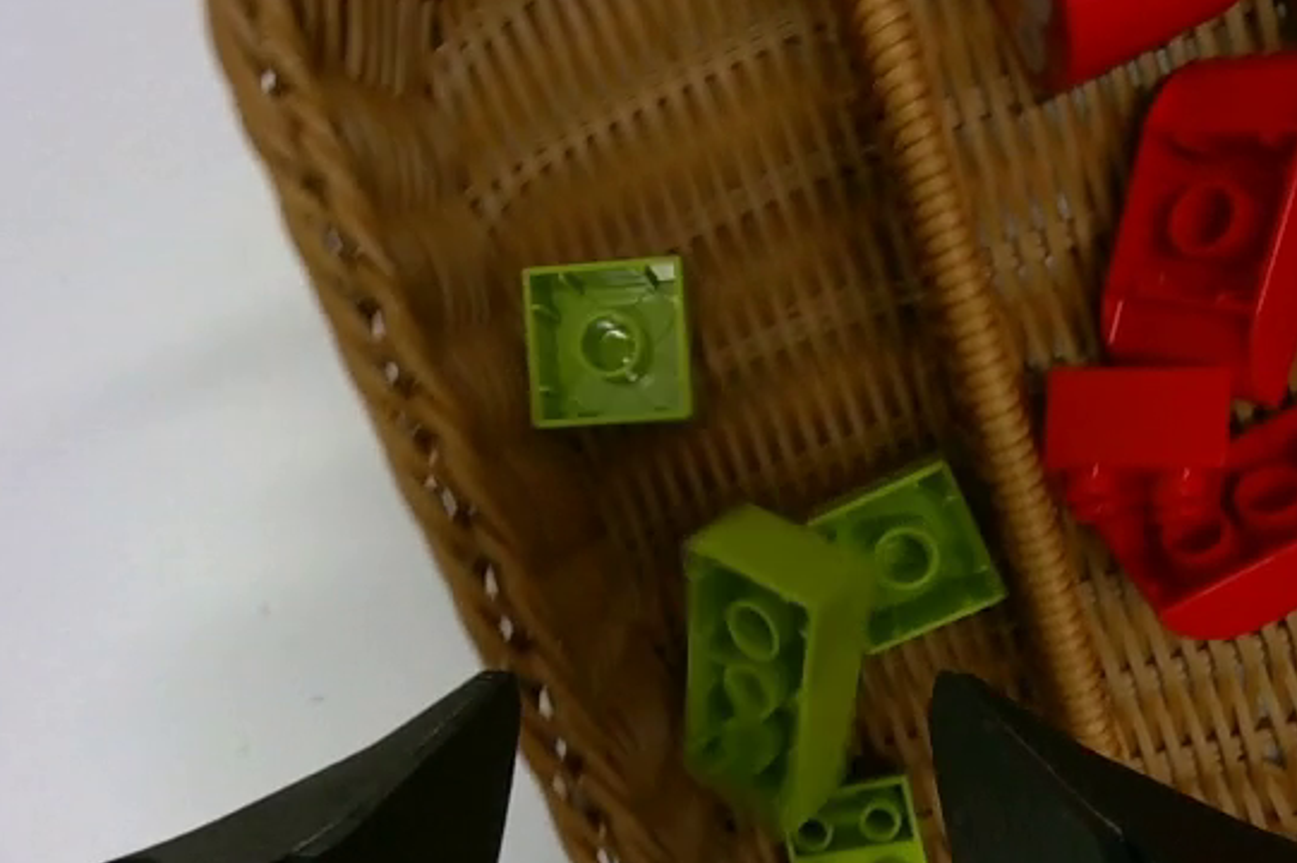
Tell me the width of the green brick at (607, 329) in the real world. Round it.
3 centimeters
